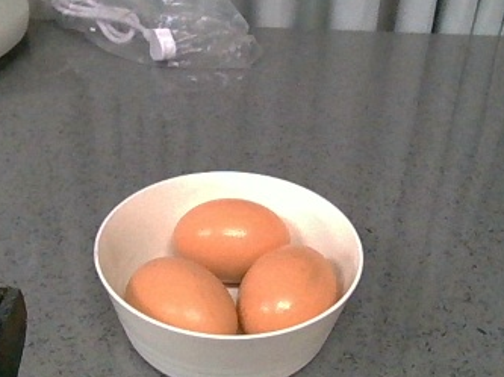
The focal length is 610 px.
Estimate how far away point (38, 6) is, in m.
0.698
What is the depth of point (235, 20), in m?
0.611
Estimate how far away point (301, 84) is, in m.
0.562
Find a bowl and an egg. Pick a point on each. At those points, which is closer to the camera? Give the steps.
Bowl: pixel (135, 232), depth: about 29.0 cm
Egg: pixel (289, 285), depth: about 24.7 cm
Depths: 24.7 < 29.0
Answer: egg
